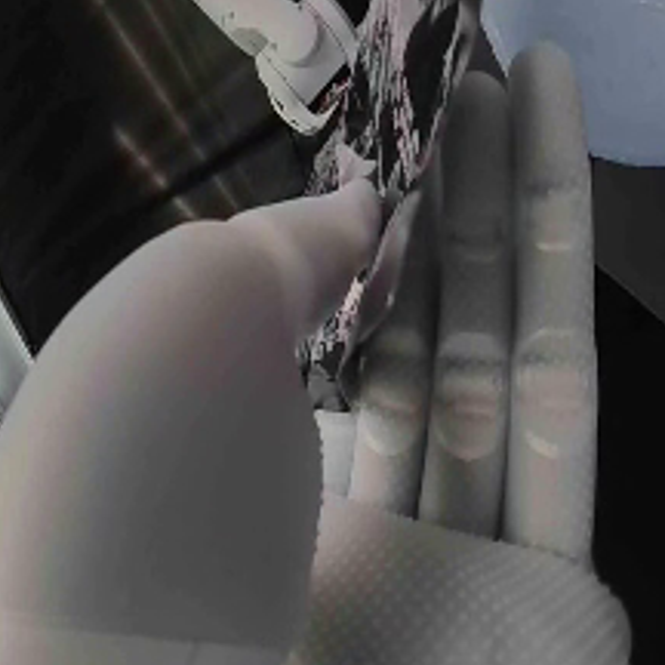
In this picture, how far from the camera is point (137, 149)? I'd estimate 1221 millimetres.
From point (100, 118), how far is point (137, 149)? Around 151 millimetres, point to point.
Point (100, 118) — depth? Roughly 1146 millimetres.
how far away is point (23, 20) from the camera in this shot The depth is 938 millimetres.
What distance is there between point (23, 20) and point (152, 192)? 655 millimetres or so.
